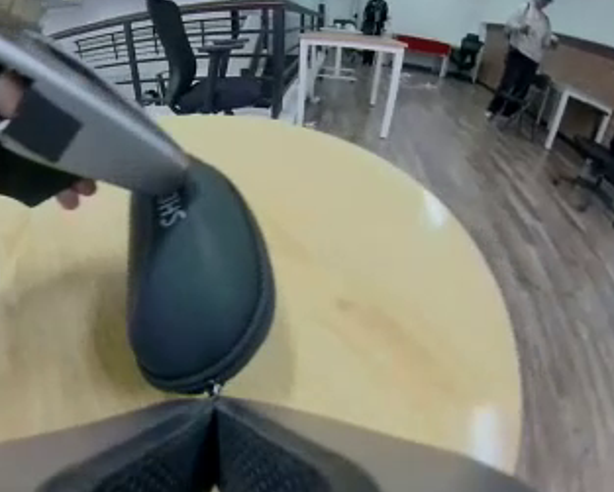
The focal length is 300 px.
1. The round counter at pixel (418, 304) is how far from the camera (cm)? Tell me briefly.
20.1 centimeters.
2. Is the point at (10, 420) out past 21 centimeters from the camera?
no
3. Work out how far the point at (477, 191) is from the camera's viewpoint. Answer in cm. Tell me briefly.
Maybe 196.6 centimeters.
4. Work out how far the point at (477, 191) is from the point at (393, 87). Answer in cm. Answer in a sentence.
The distance is about 97.7 centimeters.
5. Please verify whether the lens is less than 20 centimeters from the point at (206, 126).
no
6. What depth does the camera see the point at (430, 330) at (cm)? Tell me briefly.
18.6 centimeters or so.
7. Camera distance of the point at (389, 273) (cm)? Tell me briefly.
Estimated at 21.9 centimeters.
